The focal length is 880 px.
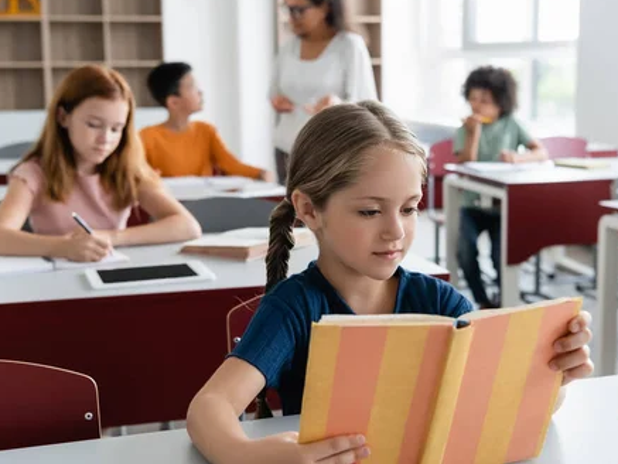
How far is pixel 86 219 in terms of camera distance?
7.89 feet

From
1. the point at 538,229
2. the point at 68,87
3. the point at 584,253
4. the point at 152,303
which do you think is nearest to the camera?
the point at 152,303

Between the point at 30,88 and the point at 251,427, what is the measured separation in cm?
643

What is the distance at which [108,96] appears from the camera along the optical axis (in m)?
2.25

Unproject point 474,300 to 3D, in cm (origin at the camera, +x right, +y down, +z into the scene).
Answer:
(75, 31, 398)

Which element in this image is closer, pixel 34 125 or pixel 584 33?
pixel 584 33

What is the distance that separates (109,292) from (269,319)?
0.77 meters

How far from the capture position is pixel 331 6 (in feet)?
11.7

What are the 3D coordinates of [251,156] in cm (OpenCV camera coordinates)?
(-48, -63, 730)

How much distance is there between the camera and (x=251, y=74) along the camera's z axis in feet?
23.5

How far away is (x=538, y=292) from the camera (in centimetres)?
416

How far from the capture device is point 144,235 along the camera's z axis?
2.24 metres

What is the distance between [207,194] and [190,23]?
428 centimetres

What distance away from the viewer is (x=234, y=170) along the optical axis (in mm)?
3881

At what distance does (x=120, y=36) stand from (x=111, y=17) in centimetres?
28

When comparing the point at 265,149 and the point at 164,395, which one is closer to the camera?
the point at 164,395

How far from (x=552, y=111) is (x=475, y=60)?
38.0 inches

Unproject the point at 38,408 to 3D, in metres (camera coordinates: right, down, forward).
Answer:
(-0.35, 0.23, 1.14)

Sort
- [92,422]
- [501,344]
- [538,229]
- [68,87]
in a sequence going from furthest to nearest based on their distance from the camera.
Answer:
[538,229]
[68,87]
[92,422]
[501,344]

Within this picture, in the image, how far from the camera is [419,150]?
3.77 feet

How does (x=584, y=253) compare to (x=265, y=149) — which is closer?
(x=584, y=253)

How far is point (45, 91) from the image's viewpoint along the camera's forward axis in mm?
6895

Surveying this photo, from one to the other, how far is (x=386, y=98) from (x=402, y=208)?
663 cm
